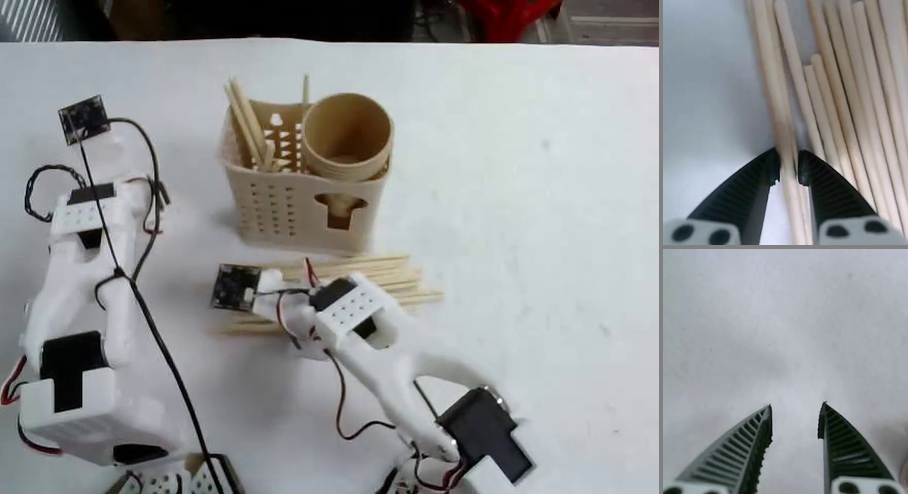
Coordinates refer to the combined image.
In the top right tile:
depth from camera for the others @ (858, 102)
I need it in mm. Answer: 114 mm
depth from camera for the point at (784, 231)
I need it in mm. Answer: 133 mm
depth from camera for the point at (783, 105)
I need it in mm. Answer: 113 mm
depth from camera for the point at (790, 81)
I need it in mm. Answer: 113 mm
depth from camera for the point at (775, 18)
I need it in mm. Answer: 105 mm
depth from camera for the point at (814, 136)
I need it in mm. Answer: 118 mm
